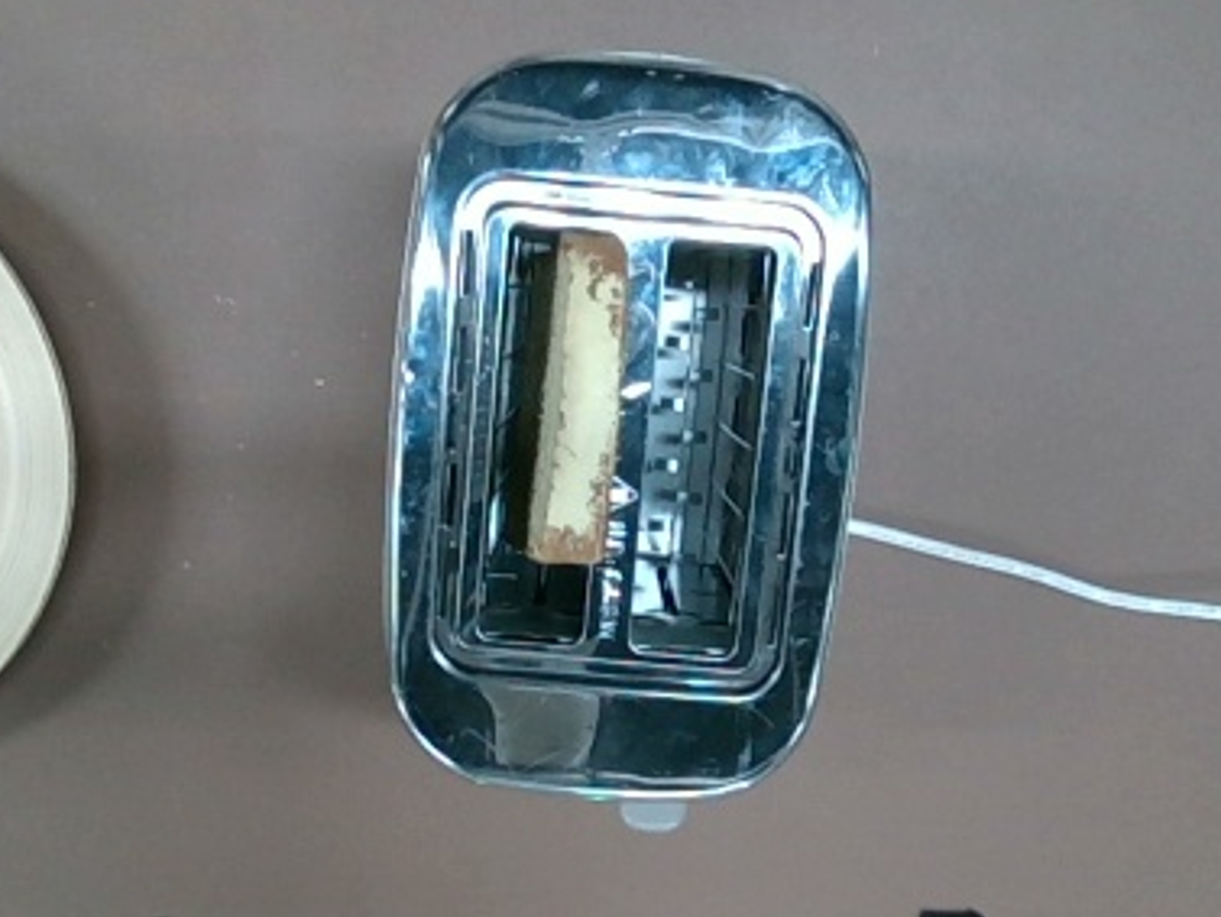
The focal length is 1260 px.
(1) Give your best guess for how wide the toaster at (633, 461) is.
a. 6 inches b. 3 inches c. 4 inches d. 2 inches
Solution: a
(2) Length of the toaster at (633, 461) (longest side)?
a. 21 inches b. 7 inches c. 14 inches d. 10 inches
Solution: d
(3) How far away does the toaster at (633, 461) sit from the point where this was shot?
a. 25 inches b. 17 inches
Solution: b
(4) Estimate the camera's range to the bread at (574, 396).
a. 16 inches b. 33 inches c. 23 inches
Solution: a
